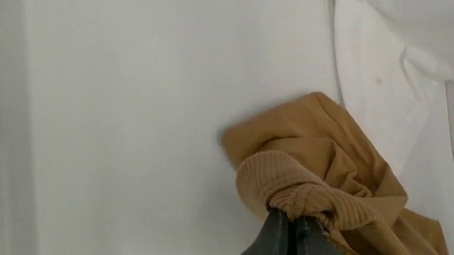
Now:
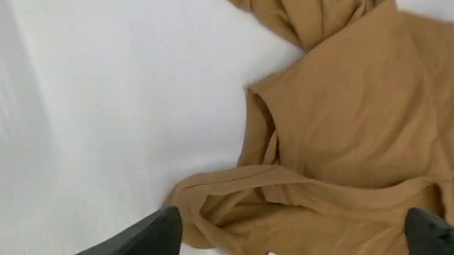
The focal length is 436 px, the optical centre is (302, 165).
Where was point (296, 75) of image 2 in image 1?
out of view
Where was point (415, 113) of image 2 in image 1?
out of view
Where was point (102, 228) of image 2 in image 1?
out of view
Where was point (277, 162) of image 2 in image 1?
out of view
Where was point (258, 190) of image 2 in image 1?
out of view
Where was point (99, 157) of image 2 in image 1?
out of view
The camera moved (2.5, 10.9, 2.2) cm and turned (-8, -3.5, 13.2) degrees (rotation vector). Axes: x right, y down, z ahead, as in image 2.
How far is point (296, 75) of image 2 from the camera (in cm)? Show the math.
Same point in image 1: out of view, so can't triangulate
Estimated depth ≈ 37.6 cm
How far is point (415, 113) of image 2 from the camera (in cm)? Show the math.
Same point in image 1: out of view, so can't triangulate
Estimated depth ≈ 40.5 cm
